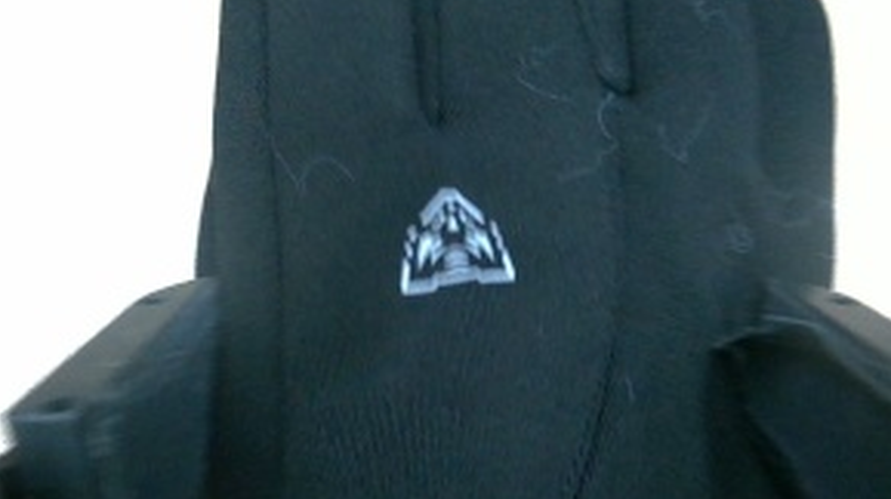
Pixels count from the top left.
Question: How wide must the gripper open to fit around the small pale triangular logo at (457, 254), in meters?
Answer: approximately 0.014 meters

